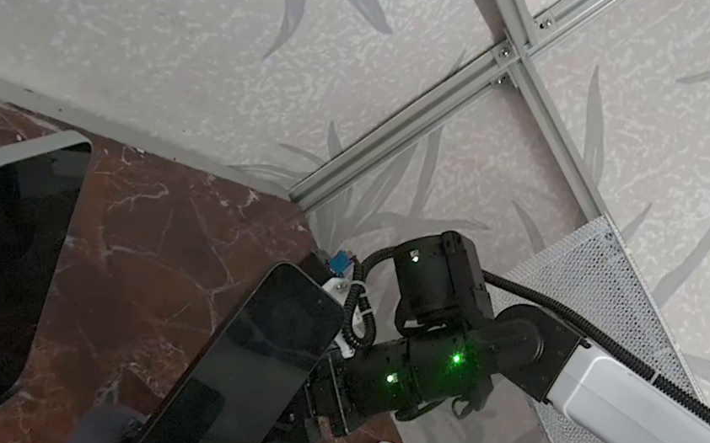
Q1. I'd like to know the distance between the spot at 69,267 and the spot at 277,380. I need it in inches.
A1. 7.4 inches

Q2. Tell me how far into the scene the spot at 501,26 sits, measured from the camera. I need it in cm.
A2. 76.6 centimeters

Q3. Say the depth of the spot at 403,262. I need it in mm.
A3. 468 millimeters

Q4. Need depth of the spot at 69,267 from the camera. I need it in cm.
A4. 47.9 centimeters

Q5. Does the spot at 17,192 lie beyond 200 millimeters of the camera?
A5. yes

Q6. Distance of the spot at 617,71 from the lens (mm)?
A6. 737 millimeters

